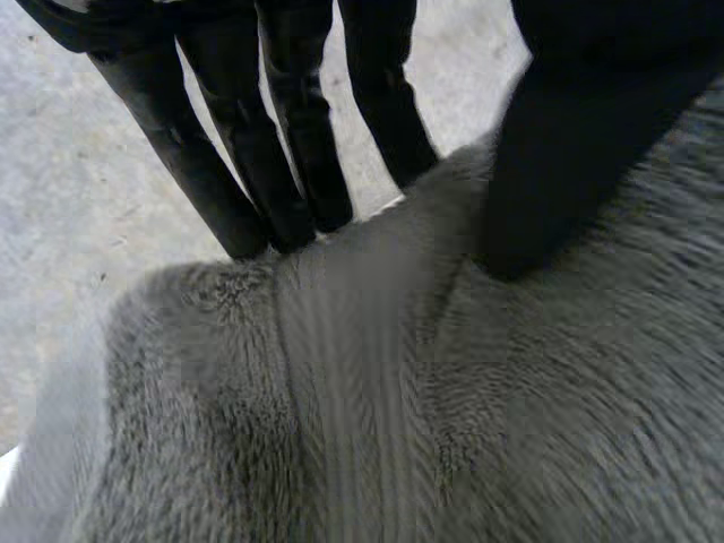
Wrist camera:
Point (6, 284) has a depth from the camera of 0.416 metres.
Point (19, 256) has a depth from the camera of 0.417 metres.
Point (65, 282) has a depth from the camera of 0.436 metres.
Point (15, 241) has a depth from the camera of 0.414 metres.
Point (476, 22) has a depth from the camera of 0.649 metres.
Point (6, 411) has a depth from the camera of 0.428 metres.
